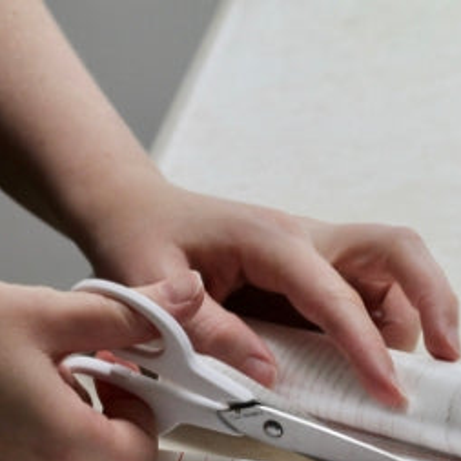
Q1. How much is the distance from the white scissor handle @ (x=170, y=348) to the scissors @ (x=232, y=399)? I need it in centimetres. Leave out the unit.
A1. 3.0

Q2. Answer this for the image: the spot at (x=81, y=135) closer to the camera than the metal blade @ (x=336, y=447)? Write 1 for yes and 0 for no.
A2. 0

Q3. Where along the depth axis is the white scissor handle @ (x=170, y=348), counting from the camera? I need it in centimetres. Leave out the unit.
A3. 75.2

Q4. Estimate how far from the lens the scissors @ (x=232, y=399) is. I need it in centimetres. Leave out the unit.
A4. 75.0

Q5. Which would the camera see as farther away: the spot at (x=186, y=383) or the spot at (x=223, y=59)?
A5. spot at (x=223, y=59)

